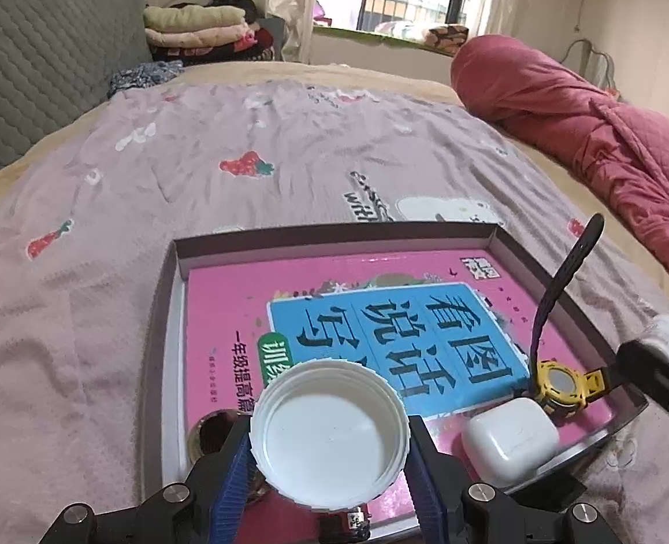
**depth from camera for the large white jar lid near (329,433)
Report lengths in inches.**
4.1 inches

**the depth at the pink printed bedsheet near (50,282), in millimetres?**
232 millimetres

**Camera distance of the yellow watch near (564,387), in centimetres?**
19.0 centimetres

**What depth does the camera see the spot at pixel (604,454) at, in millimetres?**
167 millimetres

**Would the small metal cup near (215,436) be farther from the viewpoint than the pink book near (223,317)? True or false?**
false

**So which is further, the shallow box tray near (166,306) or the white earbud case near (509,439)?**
the shallow box tray

